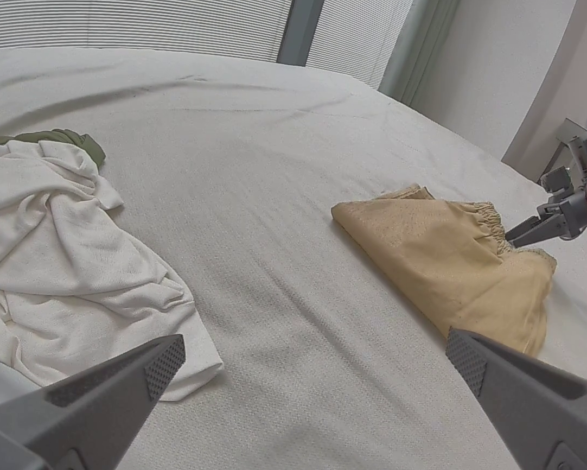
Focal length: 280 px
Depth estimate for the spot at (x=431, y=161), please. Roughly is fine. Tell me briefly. The spot at (x=431, y=161) is at a depth of 60 centimetres.
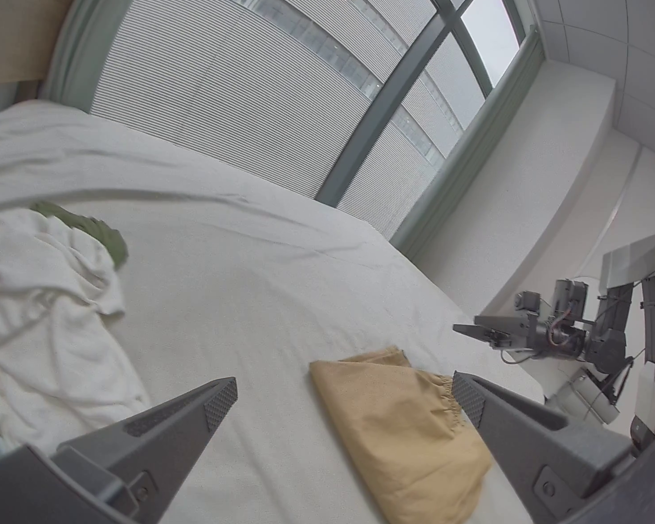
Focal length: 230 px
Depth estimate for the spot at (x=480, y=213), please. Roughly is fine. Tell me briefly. The spot at (x=480, y=213) is at a depth of 168 centimetres.
